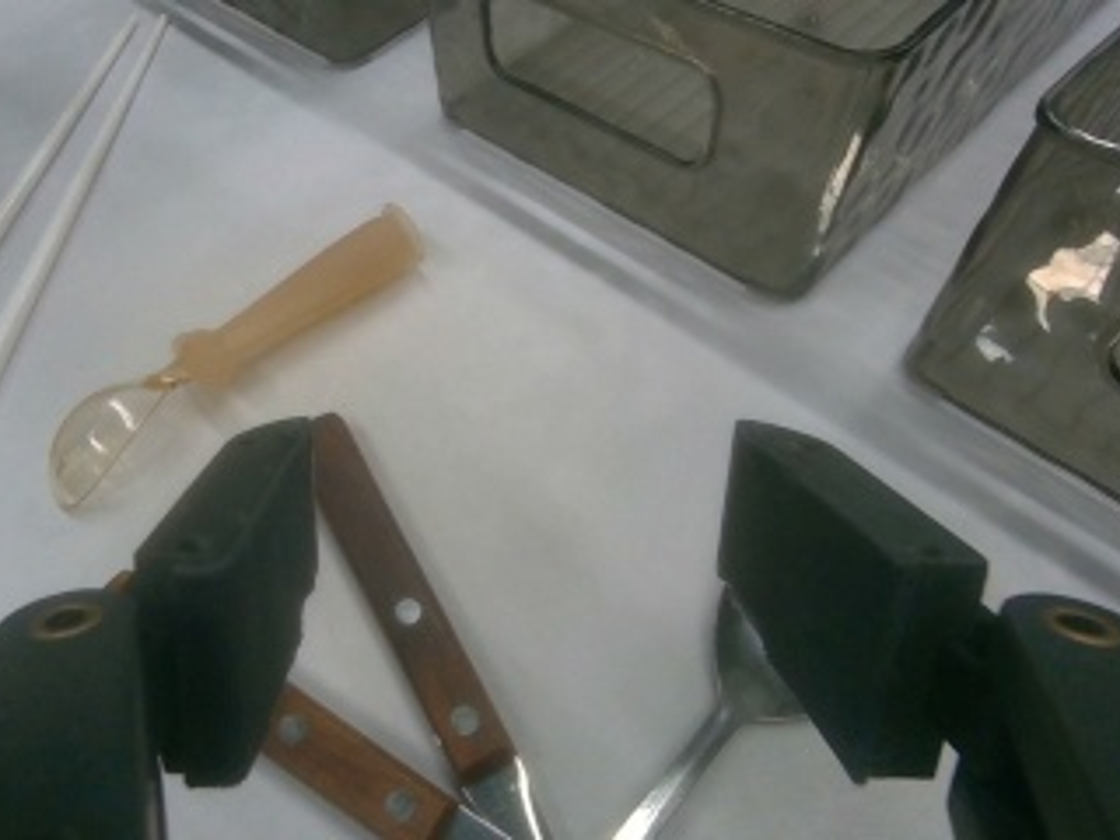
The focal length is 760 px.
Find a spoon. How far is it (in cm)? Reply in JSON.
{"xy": [372, 257], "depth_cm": 22.8}
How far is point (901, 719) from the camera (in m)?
0.072
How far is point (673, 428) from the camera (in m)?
0.201
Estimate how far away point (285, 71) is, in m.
0.315
